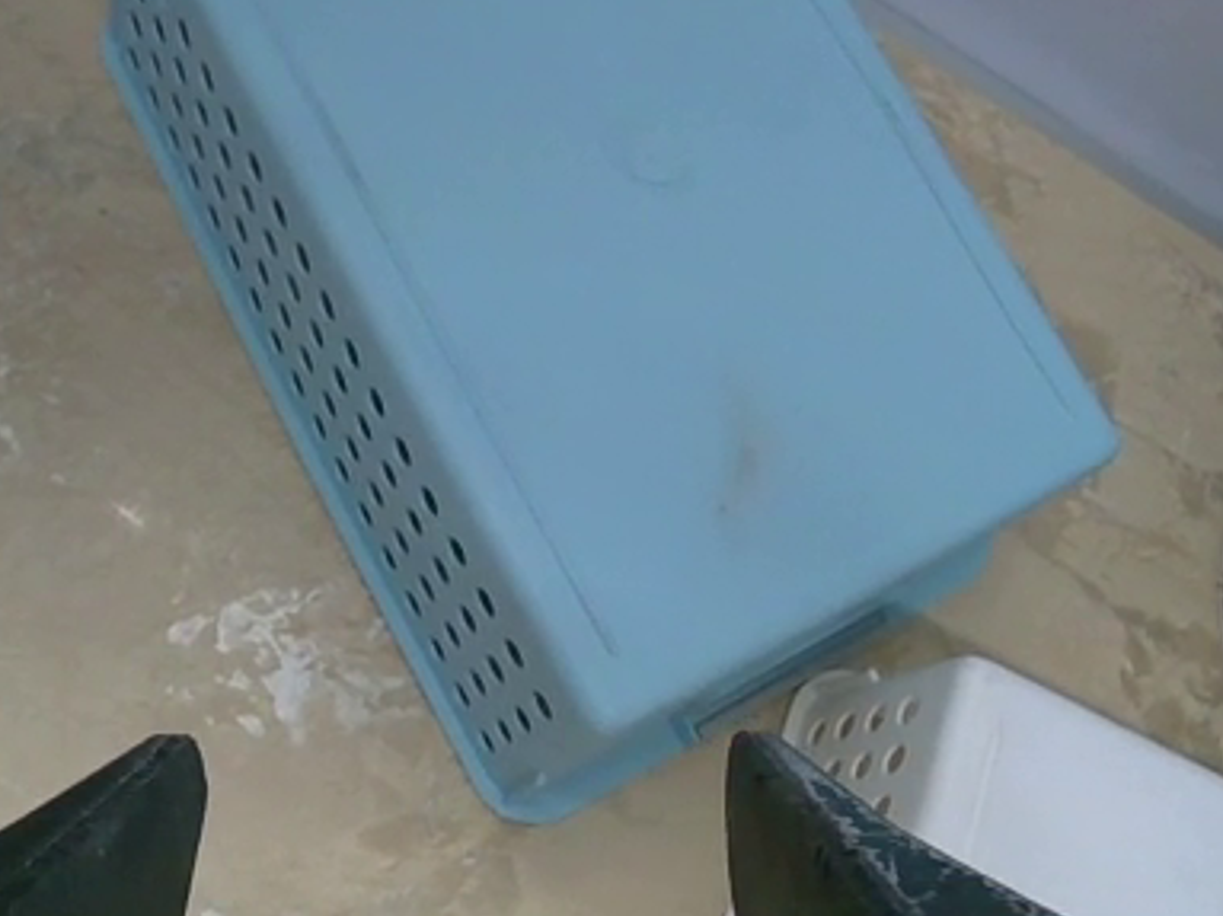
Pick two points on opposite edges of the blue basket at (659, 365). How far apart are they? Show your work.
True size ≈ 20.8 cm
Edge pixels: (270, 383), (866, 37)
Size in pixels = √((866 - 270)² + (383 - 37)²) = 689 px
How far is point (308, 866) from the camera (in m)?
0.342
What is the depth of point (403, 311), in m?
0.307
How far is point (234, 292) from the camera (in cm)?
38.1
